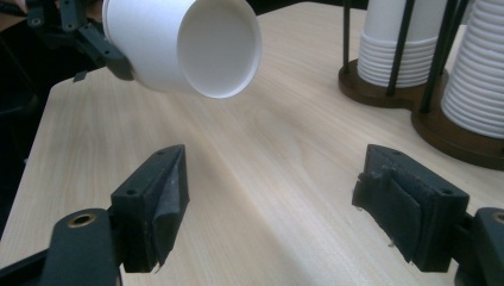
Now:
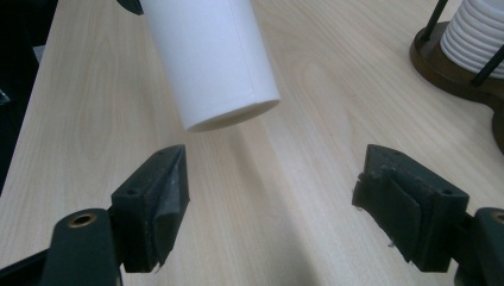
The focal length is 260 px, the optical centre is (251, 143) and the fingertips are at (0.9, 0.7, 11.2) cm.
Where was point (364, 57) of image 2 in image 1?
[303, 96]
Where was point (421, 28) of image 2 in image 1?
[341, 65]
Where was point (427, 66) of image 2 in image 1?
[352, 90]
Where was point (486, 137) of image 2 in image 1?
[410, 131]
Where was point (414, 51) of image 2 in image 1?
[340, 83]
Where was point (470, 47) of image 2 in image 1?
[375, 69]
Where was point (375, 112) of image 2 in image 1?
[318, 133]
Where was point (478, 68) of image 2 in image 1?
[386, 83]
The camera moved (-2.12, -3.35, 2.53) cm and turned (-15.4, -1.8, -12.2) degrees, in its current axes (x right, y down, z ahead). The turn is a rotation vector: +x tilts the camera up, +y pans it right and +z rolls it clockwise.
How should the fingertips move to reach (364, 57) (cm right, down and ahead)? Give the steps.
Match in image 1: (303, 96)
Lens distortion: small
Without the rotation = (303, 96) rotated by (15.4, 1.8, 12.2) degrees = (334, 33)
Shift in x = 334 - 364 = -30 px
Pixels from centre = 334 - 251 = 83 px
Depth = (focal length × move right - pixels from centre × move ahead) / shift = (260 × (-2.12) - 83 × 2.53) / (-30) = (-551.2 - 209.99) / (-30) = -761.19 / (-30) = 25.4 cm
Right of the camera = (x - centre x) × depth / focal length = (364 - 251) × 25.4 / 260 = 11.0 cm
Down from the camera = (y - centre y) × depth / focal length = (57 - 143) × 25.4 / 260 = -8.4 cm
From the fingertips = (right, down, depth) - fingertips = (11.0, -8.4, 25.4) - (0.9, 0.7, 11.2) = (10.1, -9.1, 14.2) cm
Between the fingers? no
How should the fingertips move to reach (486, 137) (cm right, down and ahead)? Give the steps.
Match in image 1: (410, 131)
Lens distortion: small
Without the rotation = (410, 131) rotated by (15.4, 1.8, 12.2) degrees = (433, 96)
Shift in x = 433 - 486 = -53 px
Pixels from centre = 433 - 251 = 182 px
Depth = (focal length × move right - pixels from centre × move ahead) / shift = (260 × (-2.12) - 182 × 2.53) / (-53) = (-551.2 - 460.46) / (-53) = -1011.66 / (-53) = 19.1 cm
Right of the camera ≈ 17.5 cm
Down from the camera ≈ -0.4 cm
From the fingertips = (right, down, depth) - fingertips = (17.5, -0.4, 19.1) - (0.9, 0.7, 11.2) = (16.6, -1.1, 7.9) cm
Between the fingers? no
